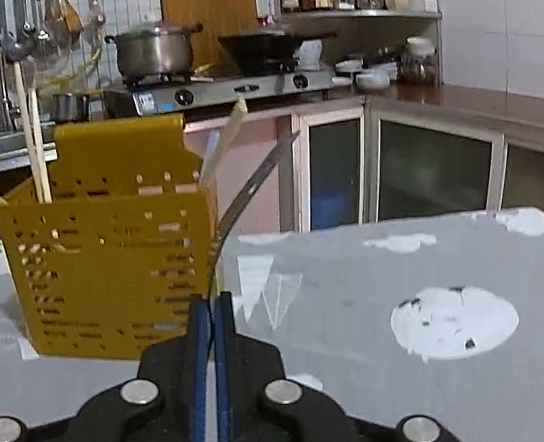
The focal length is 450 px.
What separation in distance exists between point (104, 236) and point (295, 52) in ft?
4.523

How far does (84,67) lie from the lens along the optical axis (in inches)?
56.37

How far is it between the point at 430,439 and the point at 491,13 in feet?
6.274

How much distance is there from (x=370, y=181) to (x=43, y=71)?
1.245 m

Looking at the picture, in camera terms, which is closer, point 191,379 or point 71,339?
point 191,379

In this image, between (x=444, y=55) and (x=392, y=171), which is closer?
(x=392, y=171)

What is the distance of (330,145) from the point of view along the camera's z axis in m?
1.495

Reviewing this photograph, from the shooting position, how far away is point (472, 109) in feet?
4.020

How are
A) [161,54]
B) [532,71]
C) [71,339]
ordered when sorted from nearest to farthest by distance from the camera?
[71,339] → [161,54] → [532,71]

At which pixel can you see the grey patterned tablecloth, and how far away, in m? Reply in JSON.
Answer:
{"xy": [459, 364], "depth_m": 0.291}

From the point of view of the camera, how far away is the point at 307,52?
5.767 ft

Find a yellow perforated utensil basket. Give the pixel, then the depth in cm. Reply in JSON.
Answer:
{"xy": [112, 263], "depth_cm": 28.2}

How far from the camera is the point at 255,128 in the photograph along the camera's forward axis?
4.459 ft

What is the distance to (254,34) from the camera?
1.395 m

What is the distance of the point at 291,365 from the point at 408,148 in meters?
1.281

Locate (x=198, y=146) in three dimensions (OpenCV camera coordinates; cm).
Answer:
(-20.9, -21.4, 124.4)

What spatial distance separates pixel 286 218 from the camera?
60.36 inches

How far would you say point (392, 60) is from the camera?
189.6 cm

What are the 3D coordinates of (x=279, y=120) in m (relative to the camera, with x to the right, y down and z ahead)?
(0.027, -0.319, 1.388)
